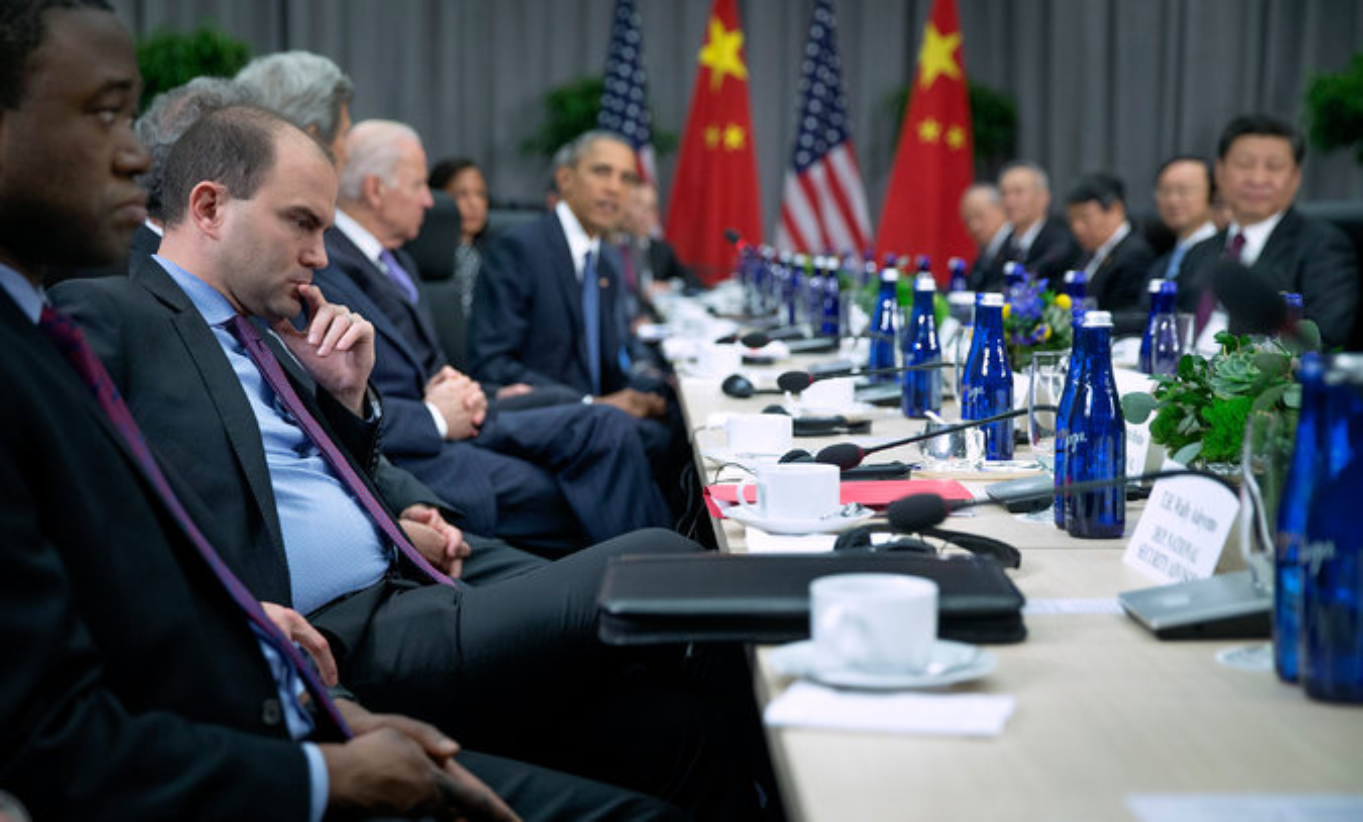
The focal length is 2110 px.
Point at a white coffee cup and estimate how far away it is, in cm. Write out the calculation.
Pixel: (875, 621)
Edge pixels: (810, 612), (935, 631)
Size in the image = sqrt((935 - 810)^2 + (631 - 612)^2) = 126 px
True size: about 8.6 cm
Distance from the camera = focal length * true size / size in the image = 2110 * 8.6 / 126 = 144.0 cm
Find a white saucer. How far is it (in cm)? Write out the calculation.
Pixel: (843, 677)
Edge pixels: (772, 667), (996, 667)
Size in the image = 996 - 772 = 224 px
True size: about 15.5 cm
Distance from the camera = focal length * true size / size in the image = 2110 * 15.5 / 224 = 146.0 cm
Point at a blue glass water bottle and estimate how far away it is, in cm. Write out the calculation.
Pixel: (1297, 518)
Edge pixels: (1281, 675), (1313, 352)
Size in the image = sqrt((1313 - 1281)^2 + (675 - 352)^2) = 325 px
True size: about 22.0 cm
Distance from the camera = focal length * true size / size in the image = 2110 * 22.0 / 325 = 142.8 cm
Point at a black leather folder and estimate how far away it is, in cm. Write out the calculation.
Pixel: (788, 596)
Edge pixels: (598, 596), (1018, 592)
Size in the image = sqrt((1018 - 598)^2 + (596 - 592)^2) = 420 px
True size: about 30.6 cm
Distance from the camera = focal length * true size / size in the image = 2110 * 30.6 / 420 = 153.7 cm
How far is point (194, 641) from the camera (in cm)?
151.6
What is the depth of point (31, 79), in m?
1.472
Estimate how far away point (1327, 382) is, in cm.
138.0
